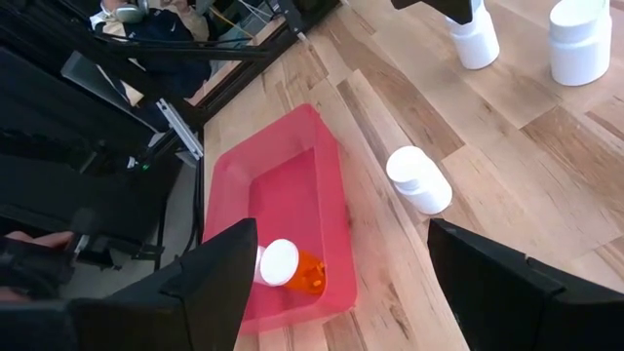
[request] teleop check: sideways distance from claw to the white bottle located at (x=412, y=171)? A rough figure will do. Say it as you would aloud.
[reply] Seven centimetres right
[request] How far in front of the end effector tip, along its axis, is the red basket located at (x=276, y=176)? A rough figure will do. Say it as you would aloud.
[reply] Thirty-six centimetres
[request] How far do I need to slide sideways to line up with the red basket located at (x=276, y=176)? A rough figure will do. Say it as you would aloud.
[reply] Seven centimetres left
[request] How far forward of the tool tip is the white bottle located at (x=412, y=171), along the tool axis? A rough figure will do. Say it as you would aloud.
[reply] Fifteen centimetres
